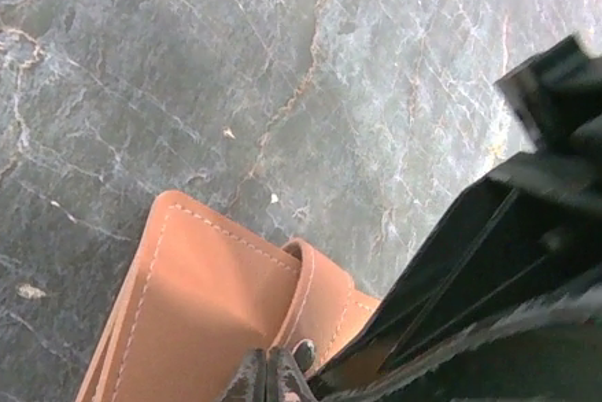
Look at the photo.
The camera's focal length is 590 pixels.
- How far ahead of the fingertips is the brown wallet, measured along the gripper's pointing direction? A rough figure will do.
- 0.01 m
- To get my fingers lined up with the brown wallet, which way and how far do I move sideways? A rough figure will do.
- left by 0.01 m
